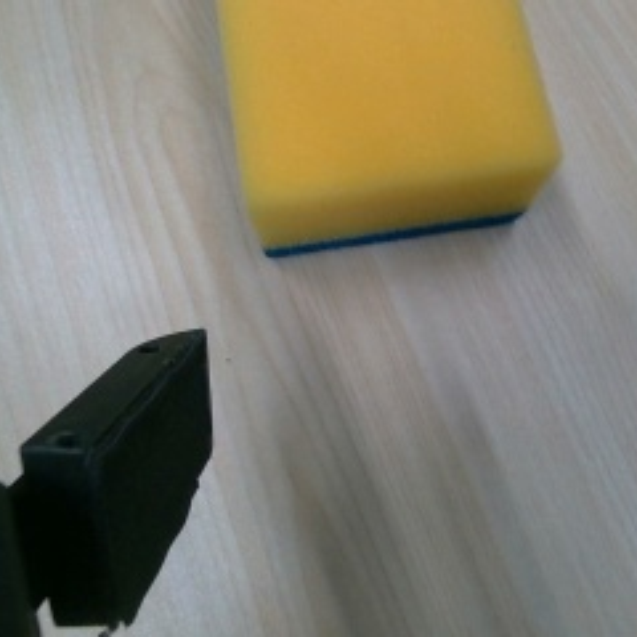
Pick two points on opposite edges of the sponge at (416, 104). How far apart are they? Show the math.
Real size ≈ 6.9 cm
Edge pixels: (233, 130), (543, 87)
Apparent size = √((543 - 233)² + (130 - 87)²) = 313 px
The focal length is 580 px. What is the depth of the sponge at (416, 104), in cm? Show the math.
Distance from the camera = focal length × real size / apparent size = 580 × 6.9 / 313 = 12.8 cm
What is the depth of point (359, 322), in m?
0.150
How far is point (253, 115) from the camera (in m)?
0.123
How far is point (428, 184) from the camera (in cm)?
12.5
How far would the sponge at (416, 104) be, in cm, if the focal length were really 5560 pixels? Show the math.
Distance from the camera = focal length × real size / apparent size = 5560 × 6.9 / 313 = 122.6 cm
